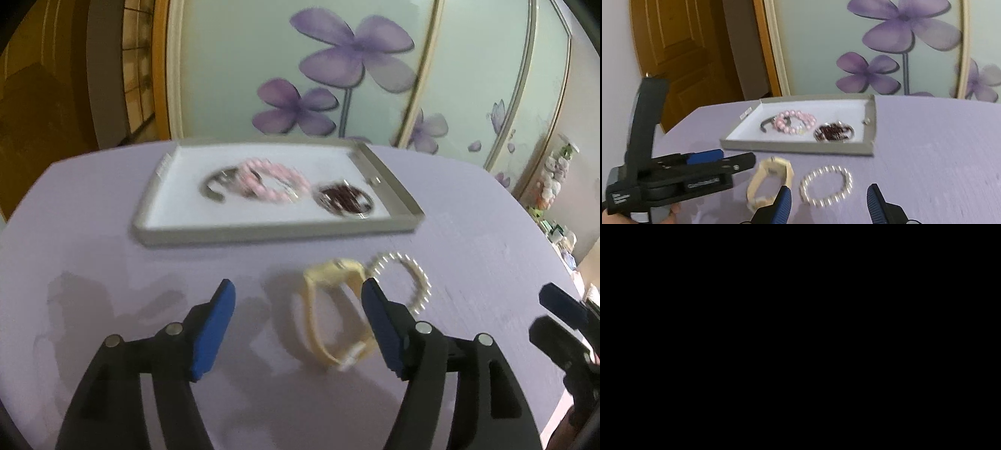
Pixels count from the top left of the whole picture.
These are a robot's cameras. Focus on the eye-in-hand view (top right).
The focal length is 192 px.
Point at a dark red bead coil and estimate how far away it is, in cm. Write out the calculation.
Location: (835, 132)
Endpoints: (814, 133), (853, 129)
Size in the image = √((853 − 814)² + (133 − 129)²) = 39 px
True size ≈ 7.3 cm
Depth = focal length × true size / size in the image = 192 × 7.3 / 39 = 35.9 cm
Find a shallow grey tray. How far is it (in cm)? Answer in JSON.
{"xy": [799, 147], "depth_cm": 30.1}
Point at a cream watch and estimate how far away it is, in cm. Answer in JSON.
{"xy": [768, 184], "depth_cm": 26.1}
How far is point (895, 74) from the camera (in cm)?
73.8
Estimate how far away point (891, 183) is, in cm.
23.8
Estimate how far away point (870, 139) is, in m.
0.315
